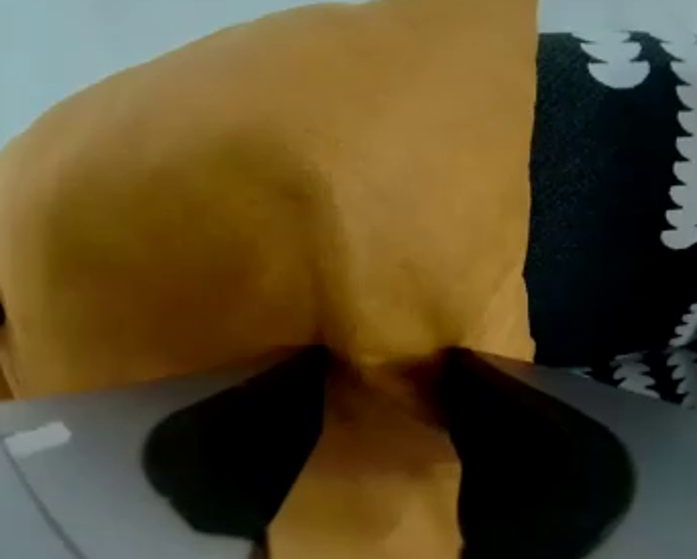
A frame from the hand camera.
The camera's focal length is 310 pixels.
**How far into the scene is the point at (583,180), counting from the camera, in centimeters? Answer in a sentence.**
Seen from the camera, the point at (583,180) lies at a depth of 16.4 centimeters.

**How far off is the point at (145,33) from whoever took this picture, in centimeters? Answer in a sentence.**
The estimated depth of the point at (145,33) from the camera is 23.4 centimeters.

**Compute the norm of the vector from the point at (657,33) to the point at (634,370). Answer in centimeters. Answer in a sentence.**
The point at (657,33) and the point at (634,370) sit about 32.7 centimeters from each other.

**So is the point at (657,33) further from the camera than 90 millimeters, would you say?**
Yes

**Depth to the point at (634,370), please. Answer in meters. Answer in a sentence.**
Measured from the camera, the point at (634,370) is 0.246 meters away.

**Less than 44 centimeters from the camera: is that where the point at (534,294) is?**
Yes

